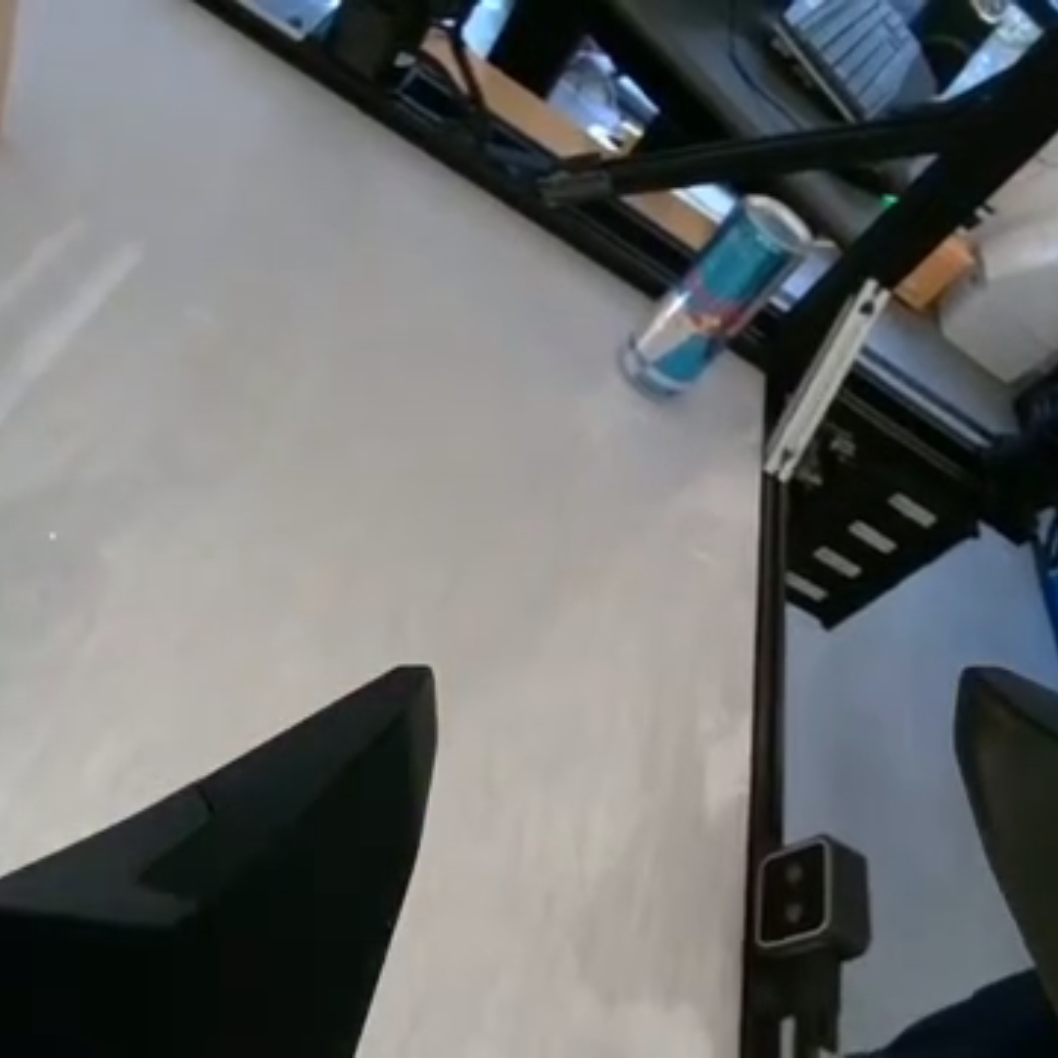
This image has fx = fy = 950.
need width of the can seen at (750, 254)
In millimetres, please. Roughly 47 mm
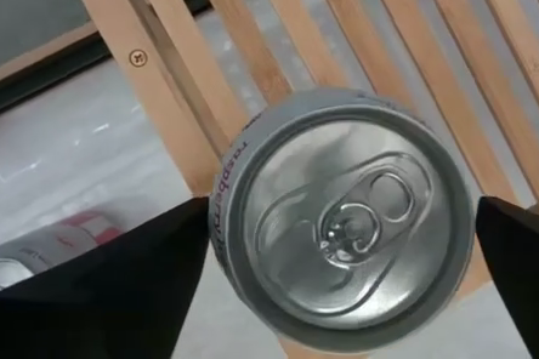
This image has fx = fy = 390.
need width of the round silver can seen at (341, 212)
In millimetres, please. Roughly 54 mm
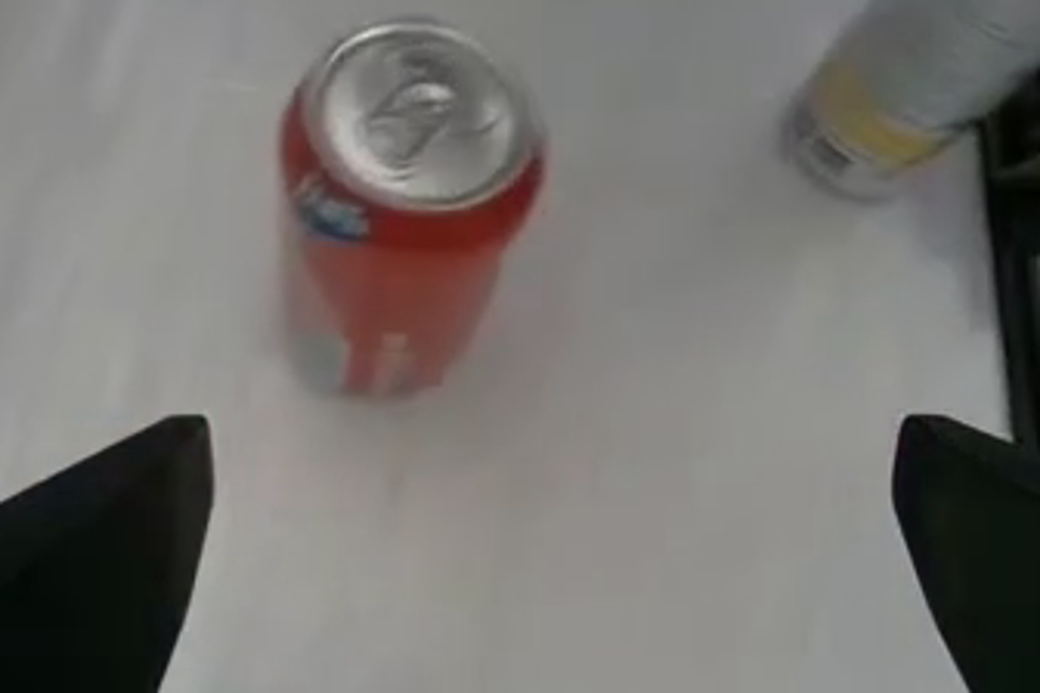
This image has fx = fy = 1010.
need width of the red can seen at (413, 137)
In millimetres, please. Roughly 57 mm
